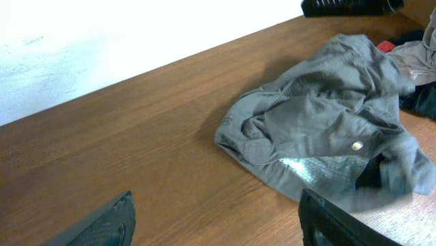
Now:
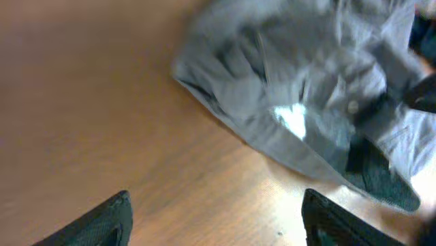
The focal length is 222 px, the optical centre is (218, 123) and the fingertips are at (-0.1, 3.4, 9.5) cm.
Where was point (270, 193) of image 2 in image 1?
[287, 222]
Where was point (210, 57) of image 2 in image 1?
[234, 129]
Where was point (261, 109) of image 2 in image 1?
[273, 160]
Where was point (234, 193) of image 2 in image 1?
[257, 220]
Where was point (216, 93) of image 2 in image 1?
[241, 150]
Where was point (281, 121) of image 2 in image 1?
[288, 167]
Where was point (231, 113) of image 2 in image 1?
[252, 163]
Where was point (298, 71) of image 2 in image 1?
[291, 135]
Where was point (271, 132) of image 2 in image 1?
[280, 174]
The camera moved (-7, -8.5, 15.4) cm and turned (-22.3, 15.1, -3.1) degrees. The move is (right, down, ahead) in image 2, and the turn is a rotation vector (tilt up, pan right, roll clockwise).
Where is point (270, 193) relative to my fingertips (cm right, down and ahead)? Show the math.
In image 1: (287, 222)
Lens distortion: small
Without the rotation = (287, 222) rotated by (22.3, -15.1, 3.1) degrees = (220, 129)
Parallax in y = 129 - 193 = -64 px
Pixels from centre = 129 - 123 = 6 px
Depth = (focal length * move down - pixels from centre * move ahead) / parallax = (222 * (-8.5) - 6 * 15.4) / (-64) = (-1887 - 92.4) / (-64) = -1979.4 / (-64) = 30.9 cm
Right of the camera = (x - centre x) * depth / focal length = (270 - 218) * 30.9 / 222 = 7.2 cm
Down from the camera = (y - centre y) * depth / focal length = (193 - 123) * 30.9 / 222 = 9.7 cm
Offset = (right, down, depth) - fingertips = (7.2, 9.7, 30.9) - (-0.1, 3.4, 9.5) = (7.3, 6.3, 21.4) cm
Between the fingers? no
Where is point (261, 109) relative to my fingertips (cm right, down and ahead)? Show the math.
In image 1: (273, 160)
Lens distortion: small
Without the rotation = (273, 160) rotated by (22.3, -15.1, 3.1) degrees = (213, 73)
Parallax in x = 213 - 261 = -48 px
Pixels from centre = 213 - 218 = -5 px
Depth = (focal length * move right - pixels from centre * move ahead) / parallax = (222 * (-7) - (-5) * 15.4) / (-48) = (-1554 - (-77)) / (-48) = -1477 / (-48) = 30.8 cm
Right of the camera = (x - centre x) * depth / focal length = (261 - 218) * 30.8 / 222 = 6.0 cm
Down from the camera = (y - centre y) * depth / focal length = (109 - 123) * 30.8 / 222 = -1.9 cm
Offset = (right, down, depth) - fingertips = (6.0, -1.9, 30.8) - (-0.1, 3.4, 9.5) = (6.1, -5.3, 21.3) cm
Between the fingers? no
